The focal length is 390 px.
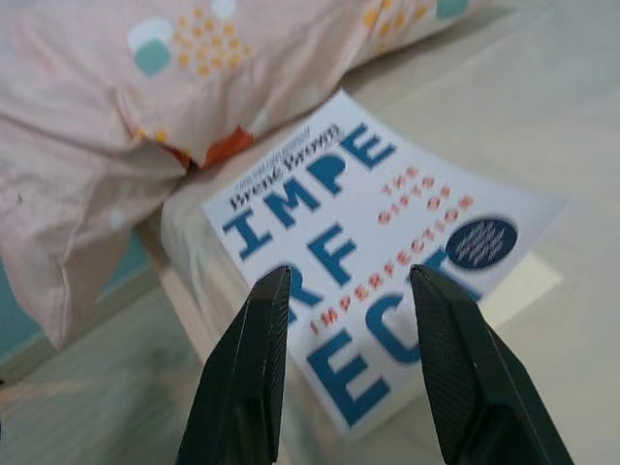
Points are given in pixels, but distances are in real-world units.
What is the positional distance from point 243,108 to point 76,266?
170 millimetres

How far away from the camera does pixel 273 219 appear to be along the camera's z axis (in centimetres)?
26.3

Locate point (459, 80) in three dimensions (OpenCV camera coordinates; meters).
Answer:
(0.148, -0.142, 0.378)

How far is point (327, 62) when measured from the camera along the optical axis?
348 millimetres

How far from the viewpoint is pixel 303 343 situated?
0.20m

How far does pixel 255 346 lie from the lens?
76mm

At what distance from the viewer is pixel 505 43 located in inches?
16.18

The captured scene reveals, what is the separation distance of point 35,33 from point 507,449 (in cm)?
34.9

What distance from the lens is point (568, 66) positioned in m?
0.36

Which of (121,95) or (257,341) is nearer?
(257,341)

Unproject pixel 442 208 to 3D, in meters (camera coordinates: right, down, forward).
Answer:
(0.076, -0.010, 0.218)

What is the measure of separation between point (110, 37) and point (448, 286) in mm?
289

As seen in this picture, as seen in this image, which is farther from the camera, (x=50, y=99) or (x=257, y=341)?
(x=50, y=99)

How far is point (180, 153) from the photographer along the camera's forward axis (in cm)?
30.0

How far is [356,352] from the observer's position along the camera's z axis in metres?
0.19

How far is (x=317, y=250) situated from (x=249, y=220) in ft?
0.20

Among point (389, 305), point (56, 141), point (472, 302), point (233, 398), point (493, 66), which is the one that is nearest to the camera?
point (233, 398)

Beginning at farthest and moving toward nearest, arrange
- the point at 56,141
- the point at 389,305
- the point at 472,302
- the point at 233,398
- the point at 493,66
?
the point at 493,66 → the point at 56,141 → the point at 389,305 → the point at 472,302 → the point at 233,398

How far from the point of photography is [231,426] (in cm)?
6.2

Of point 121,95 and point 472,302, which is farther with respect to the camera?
point 121,95

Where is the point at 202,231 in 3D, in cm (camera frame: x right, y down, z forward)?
(-7.6, 0.3, 29.0)

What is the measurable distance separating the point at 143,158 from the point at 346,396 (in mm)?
211

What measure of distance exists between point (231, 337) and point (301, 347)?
12.7 centimetres
